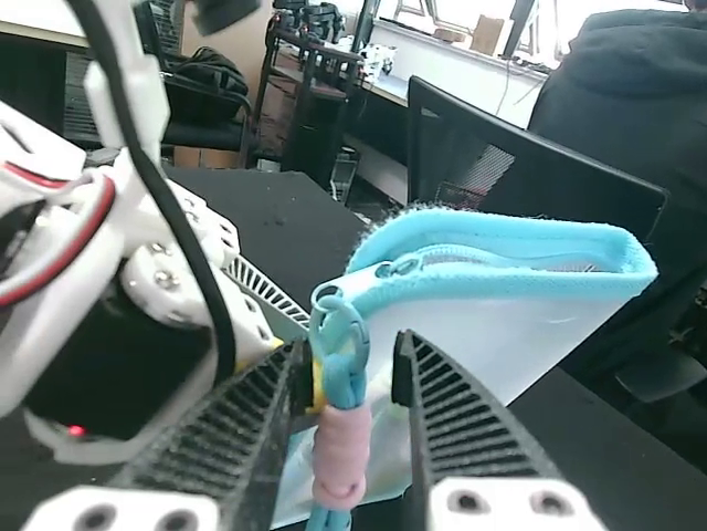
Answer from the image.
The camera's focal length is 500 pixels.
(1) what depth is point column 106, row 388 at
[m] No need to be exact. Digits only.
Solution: 0.12
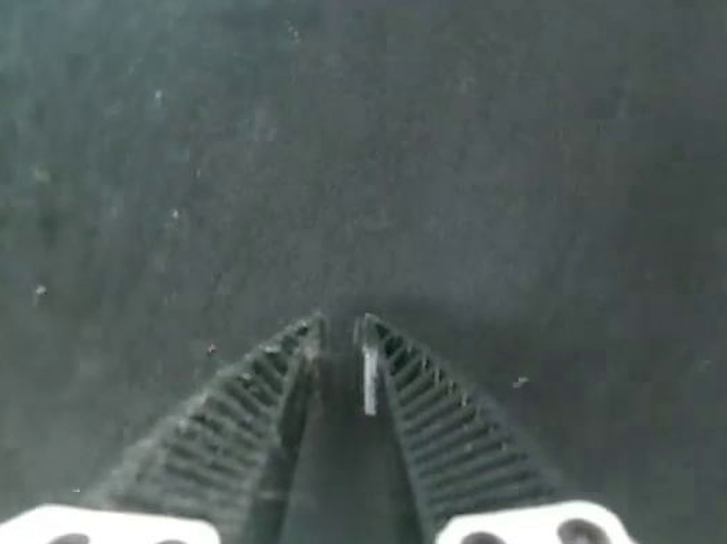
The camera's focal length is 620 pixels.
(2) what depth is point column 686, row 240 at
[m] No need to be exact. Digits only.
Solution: 0.15
